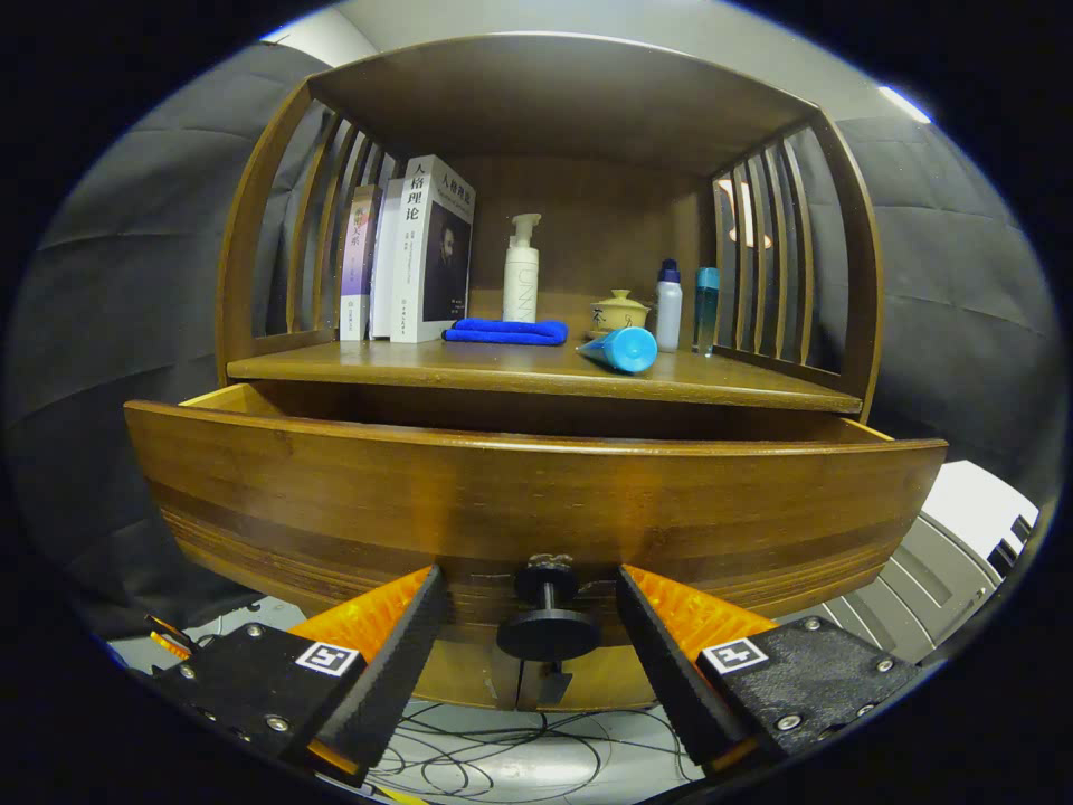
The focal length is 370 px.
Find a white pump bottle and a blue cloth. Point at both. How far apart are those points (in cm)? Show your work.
White pump bottle: pixel (521, 261), depth ~ 43.2 cm
Blue cloth: pixel (546, 333), depth ~ 40.7 cm
Offset across the image ~ 12.5 cm
Depth offset = 43.2 - 40.7 = 2.5 cm
Straight-line distance = sqrt(offset across the image**2 + depth offset**2) = sqrt(12.5**2 + 2.5**2) = 12.7 cm
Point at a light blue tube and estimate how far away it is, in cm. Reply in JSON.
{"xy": [625, 348], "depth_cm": 22.6}
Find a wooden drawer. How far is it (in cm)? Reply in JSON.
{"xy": [332, 484], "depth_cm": 13.5}
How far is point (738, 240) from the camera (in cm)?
40.3
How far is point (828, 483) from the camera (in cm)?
12.8
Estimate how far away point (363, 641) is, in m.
0.081
